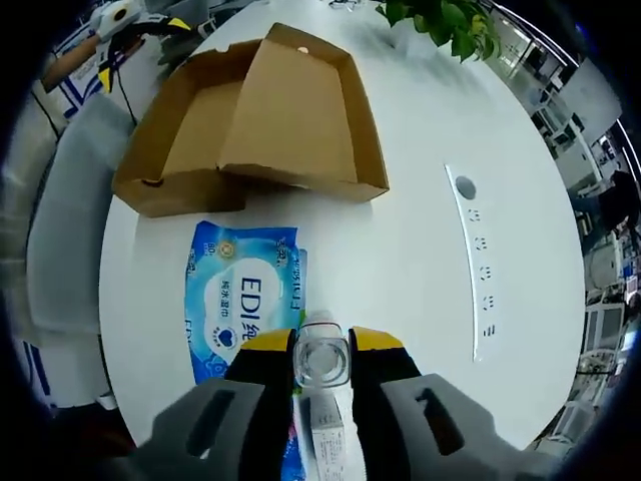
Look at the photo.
the camera and the bottle at (x=322, y=363) less than 20 centimeters apart? Write 1 for yes and 0 for no.
1
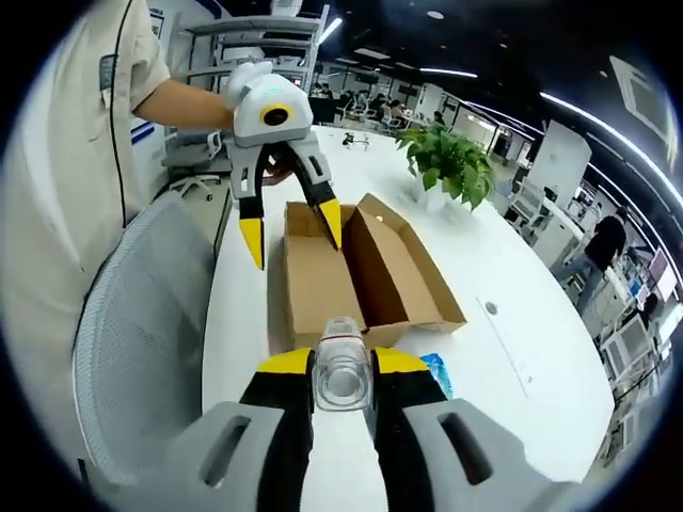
the camera and the tabletop at (x=511, y=320) less than 20 centimeters apart? Write 1 for yes and 0 for no.
0
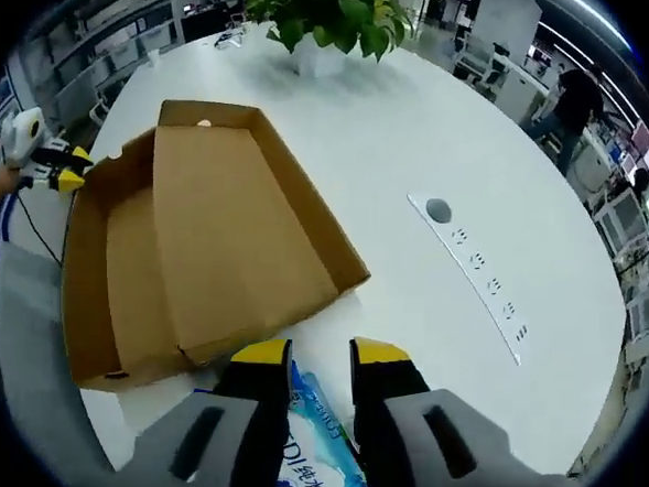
the camera and the table at (x=406, y=143) less than 53 centimeters apart? Write 1 for yes and 0 for no.
1
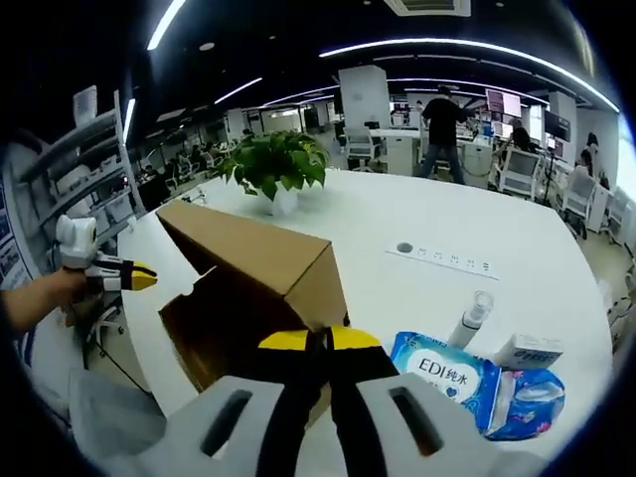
the camera and the slim bottle at (x=469, y=320) less than 7.9 centimeters apart? Write 1 for yes and 0 for no.
0
